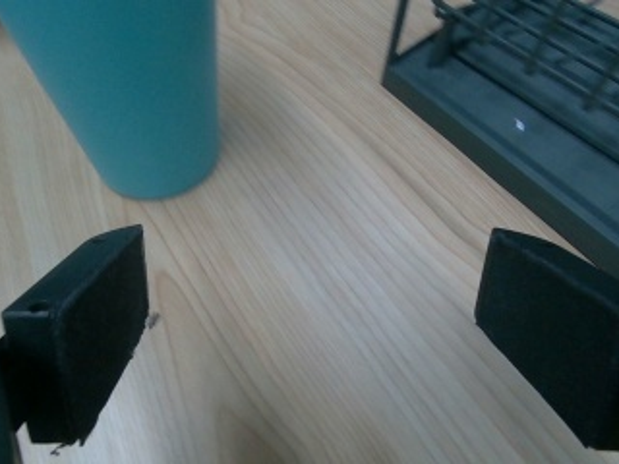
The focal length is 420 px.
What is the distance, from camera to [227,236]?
0.177 meters

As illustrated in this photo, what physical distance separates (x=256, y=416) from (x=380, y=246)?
84 millimetres

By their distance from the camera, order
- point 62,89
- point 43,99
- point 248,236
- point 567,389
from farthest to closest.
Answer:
point 43,99
point 248,236
point 62,89
point 567,389

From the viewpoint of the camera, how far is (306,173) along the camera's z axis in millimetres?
203

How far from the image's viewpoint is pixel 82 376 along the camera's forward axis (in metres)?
0.064

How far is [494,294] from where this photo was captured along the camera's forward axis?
95mm

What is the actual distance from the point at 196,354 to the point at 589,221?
161 mm

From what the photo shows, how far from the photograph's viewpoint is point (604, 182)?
0.182m

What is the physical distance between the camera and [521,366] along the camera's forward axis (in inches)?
3.46

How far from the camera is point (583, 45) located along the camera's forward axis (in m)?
0.215

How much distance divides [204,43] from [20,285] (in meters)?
0.118

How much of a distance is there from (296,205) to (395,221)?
0.143ft

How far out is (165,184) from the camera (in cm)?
18.1

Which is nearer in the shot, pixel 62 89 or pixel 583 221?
pixel 62 89

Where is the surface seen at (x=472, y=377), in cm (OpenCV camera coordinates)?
(5.5, 5.0, 14.8)

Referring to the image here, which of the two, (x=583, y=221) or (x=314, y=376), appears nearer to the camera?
(x=314, y=376)

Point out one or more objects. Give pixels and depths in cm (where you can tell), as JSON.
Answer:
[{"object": "wire basket", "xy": [540, 107]}, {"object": "teal cup", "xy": [124, 91], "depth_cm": 13.8}]

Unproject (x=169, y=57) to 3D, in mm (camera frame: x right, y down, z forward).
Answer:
(-47, -59, 137)
